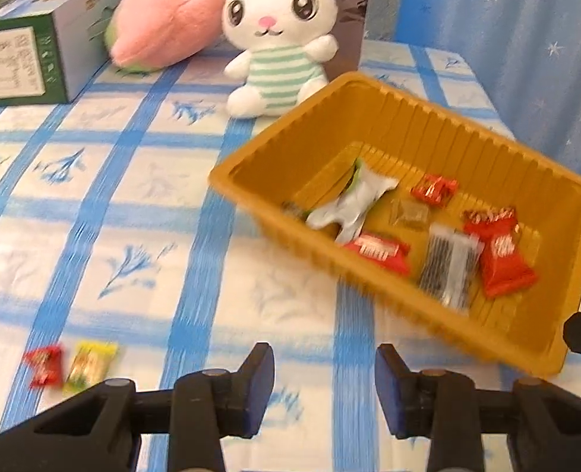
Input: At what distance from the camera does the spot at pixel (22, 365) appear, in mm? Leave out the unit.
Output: 277
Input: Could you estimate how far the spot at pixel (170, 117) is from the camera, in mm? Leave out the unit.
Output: 480
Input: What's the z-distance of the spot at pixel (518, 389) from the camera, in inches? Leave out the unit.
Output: 3.4
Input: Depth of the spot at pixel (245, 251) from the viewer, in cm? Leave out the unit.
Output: 35.8
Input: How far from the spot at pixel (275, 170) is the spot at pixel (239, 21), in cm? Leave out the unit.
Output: 18.3
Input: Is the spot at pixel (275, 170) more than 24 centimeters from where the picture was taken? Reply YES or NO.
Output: YES
